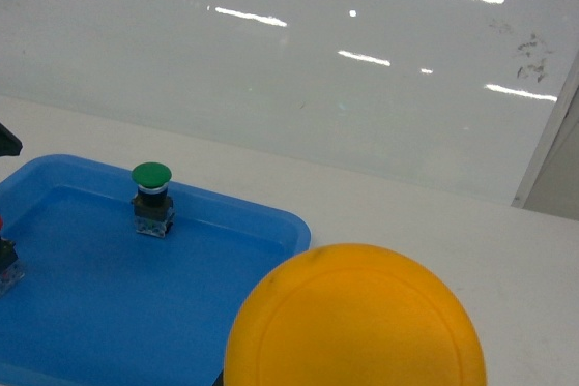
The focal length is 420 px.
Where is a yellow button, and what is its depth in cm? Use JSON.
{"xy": [355, 361], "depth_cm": 6.4}
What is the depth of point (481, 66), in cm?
56.9
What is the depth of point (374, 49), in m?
0.57
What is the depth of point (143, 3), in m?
0.56
